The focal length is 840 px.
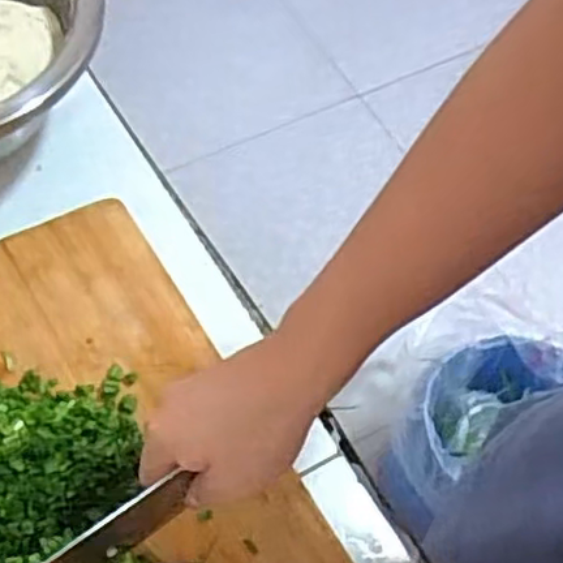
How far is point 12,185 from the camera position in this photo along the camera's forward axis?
25.62 inches

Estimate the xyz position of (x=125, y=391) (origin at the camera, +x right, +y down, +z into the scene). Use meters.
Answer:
(-0.104, 0.073, 0.545)

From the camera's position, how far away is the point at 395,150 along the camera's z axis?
168.8 centimetres

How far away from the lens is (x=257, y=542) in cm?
50.9

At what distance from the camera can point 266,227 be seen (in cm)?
152.6

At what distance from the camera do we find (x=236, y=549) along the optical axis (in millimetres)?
507

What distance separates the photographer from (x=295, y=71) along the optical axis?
179.3cm

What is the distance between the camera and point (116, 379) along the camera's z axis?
21.53 inches

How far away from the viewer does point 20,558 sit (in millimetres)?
451

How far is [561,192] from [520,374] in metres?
0.88

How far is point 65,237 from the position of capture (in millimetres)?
598

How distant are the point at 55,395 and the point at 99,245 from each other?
0.399ft

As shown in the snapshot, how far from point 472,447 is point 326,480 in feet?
2.05

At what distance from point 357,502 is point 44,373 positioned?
23.1cm

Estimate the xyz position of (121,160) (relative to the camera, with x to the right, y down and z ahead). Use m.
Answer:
(-0.134, -0.097, 0.702)

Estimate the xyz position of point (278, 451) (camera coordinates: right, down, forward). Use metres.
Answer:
(-0.002, 0.081, 0.394)

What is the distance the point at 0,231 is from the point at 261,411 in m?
0.33
